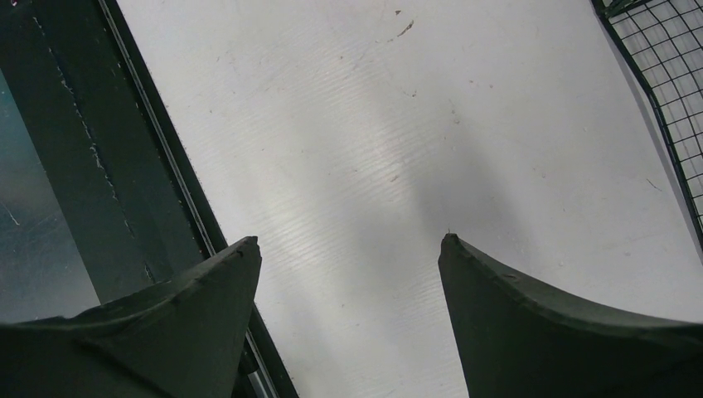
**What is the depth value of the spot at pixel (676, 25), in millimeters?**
268 mm.

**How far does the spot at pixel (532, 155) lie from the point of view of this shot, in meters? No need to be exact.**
0.29 m.

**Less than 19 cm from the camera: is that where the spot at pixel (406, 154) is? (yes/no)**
No.

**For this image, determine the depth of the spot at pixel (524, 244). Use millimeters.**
294 mm.

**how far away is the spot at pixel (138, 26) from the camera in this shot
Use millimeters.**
345 mm.

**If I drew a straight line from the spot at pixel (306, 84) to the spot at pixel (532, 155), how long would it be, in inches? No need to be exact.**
8 in.

